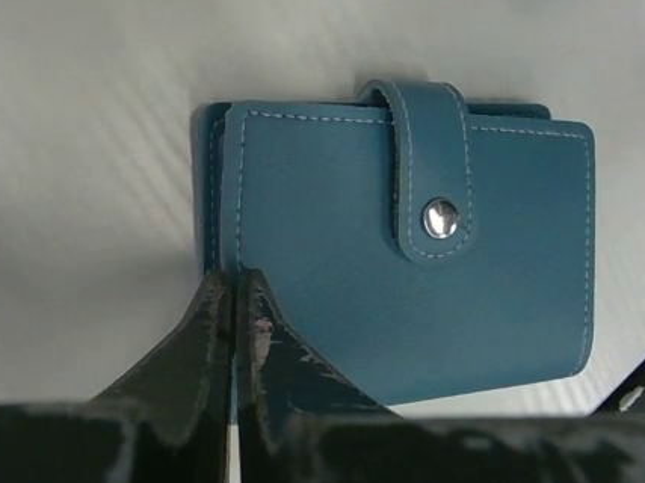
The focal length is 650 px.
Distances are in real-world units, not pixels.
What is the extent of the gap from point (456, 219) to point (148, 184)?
0.073m

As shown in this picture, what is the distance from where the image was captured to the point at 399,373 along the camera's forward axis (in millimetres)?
166

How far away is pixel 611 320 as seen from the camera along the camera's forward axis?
0.731ft

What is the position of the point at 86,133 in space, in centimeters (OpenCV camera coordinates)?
(-5.2, -2.4, 13.9)

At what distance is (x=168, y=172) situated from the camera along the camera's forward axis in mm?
148

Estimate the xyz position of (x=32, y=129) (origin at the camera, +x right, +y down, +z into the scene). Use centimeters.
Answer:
(-6.3, -2.4, 13.3)

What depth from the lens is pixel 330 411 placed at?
0.076 meters

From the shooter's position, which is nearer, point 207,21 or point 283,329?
point 283,329

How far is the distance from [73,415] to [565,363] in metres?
0.172

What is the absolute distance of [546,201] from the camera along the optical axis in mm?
177

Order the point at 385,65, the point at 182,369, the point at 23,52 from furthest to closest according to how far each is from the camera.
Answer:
the point at 385,65, the point at 23,52, the point at 182,369

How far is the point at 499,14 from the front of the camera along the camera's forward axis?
0.188m

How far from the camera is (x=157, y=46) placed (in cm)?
14.4

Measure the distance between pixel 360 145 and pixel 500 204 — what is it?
4.2 cm

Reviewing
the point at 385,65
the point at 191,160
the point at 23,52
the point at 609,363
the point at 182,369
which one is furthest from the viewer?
the point at 609,363

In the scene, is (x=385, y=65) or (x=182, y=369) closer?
(x=182, y=369)

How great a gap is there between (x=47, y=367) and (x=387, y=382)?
0.264 ft

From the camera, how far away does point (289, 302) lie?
0.496 ft

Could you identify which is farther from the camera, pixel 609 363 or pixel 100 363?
pixel 609 363

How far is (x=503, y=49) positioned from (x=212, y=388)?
14.5 centimetres

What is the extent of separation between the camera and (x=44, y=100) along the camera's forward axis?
13.4 centimetres

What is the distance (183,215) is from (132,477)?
0.398 feet

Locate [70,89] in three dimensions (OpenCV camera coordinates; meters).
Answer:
(-0.055, -0.033, 0.136)
